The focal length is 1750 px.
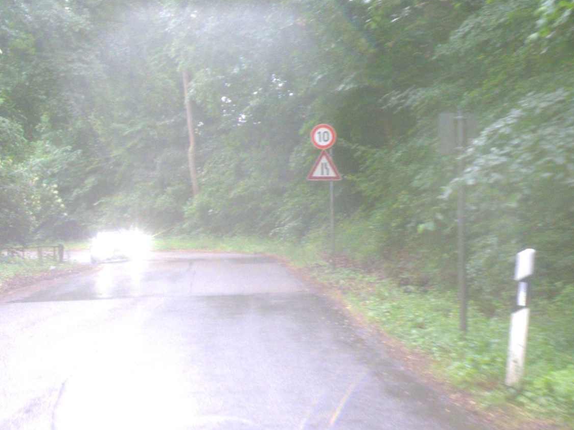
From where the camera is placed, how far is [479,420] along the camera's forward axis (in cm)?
1294

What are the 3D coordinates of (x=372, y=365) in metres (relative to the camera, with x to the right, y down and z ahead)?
(0.84, 1.48, 17.22)

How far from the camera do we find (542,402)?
42.6 feet

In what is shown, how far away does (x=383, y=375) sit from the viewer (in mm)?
16359

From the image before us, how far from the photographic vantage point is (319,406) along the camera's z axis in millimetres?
13801

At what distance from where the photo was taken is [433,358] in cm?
1745

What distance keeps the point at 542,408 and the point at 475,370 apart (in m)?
2.27

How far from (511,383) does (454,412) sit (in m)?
1.86

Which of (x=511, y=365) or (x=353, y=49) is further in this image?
(x=353, y=49)

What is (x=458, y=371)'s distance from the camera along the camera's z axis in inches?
625

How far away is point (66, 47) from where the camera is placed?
64034 millimetres

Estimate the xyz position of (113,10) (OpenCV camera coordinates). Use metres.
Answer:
(-6.76, -7.89, 68.26)

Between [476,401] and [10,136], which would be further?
[10,136]

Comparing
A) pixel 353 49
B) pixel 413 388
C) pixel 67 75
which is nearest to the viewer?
pixel 413 388

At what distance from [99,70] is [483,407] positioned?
50.8m

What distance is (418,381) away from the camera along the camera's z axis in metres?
15.8

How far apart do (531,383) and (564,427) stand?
978mm

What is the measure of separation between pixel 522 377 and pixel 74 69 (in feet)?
165

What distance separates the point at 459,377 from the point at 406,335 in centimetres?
546

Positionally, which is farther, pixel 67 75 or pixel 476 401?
pixel 67 75

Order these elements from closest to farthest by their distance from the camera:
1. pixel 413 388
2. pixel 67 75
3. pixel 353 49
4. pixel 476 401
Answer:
1. pixel 476 401
2. pixel 413 388
3. pixel 353 49
4. pixel 67 75

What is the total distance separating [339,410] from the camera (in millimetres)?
13568

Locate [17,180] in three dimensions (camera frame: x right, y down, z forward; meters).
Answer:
(-8.51, -1.10, 55.42)
